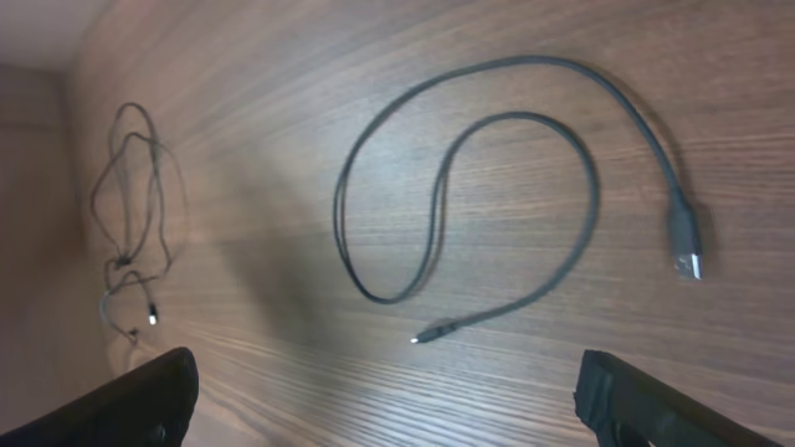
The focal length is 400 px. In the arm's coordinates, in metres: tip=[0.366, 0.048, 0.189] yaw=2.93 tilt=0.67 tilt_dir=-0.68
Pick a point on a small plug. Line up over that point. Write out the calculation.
Small plug: pixel (683, 225)
Where the gripper would land: (576, 241)
Error right in the picture ≈ 0.055 m
Error up in the picture ≈ 0.016 m
Picture right, in the arm's axes = (cos(yaw), sin(yaw)) = (cos(2.93), sin(2.93)) = (-0.978, 0.210)
Picture up, in the arm's axes = (-sin(yaw), cos(yaw)) = (-0.210, -0.978)
Move = error right * picture right + error up * picture up = 0.055 * (-0.978, 0.210) + 0.016 * (-0.210, -0.978) = (-0.057, -0.004) m
Target = tip + move = (0.366, 0.048) + (-0.057, -0.004) = (0.309, 0.044) m
Distance to move = sqrt((-0.057)^2 + (-0.004)^2) = 0.057 m
Lined up before the move (within 0.02 m)? 0.057 >= 0.02, so no
